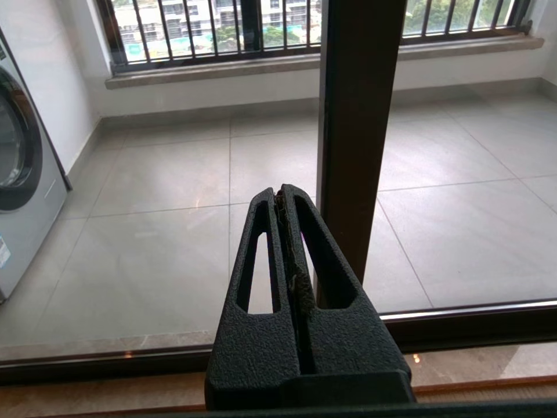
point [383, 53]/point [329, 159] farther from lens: point [329, 159]
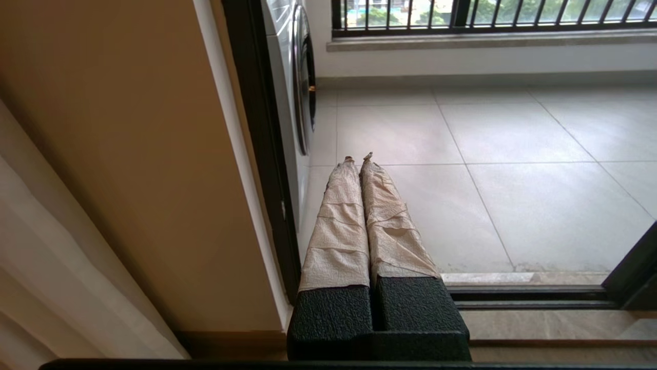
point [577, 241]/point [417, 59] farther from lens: point [417, 59]
